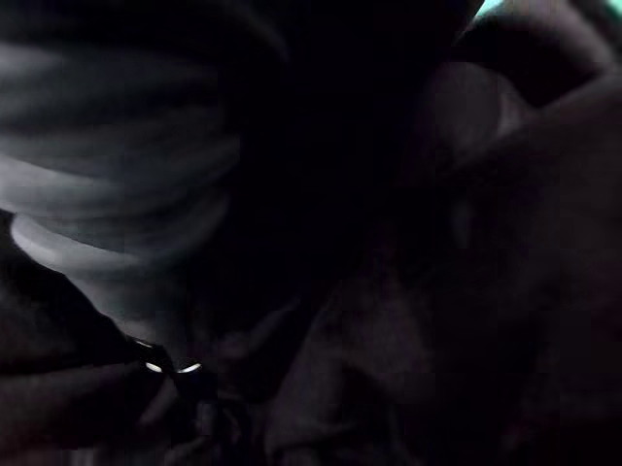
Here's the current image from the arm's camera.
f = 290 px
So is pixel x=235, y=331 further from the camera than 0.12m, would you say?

No

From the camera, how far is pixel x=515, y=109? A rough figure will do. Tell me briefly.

Maybe 0.09m.

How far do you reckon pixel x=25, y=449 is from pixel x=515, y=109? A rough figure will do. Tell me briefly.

Looks like 0.17m.

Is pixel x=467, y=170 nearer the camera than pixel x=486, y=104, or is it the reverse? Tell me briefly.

Pixel x=467, y=170.

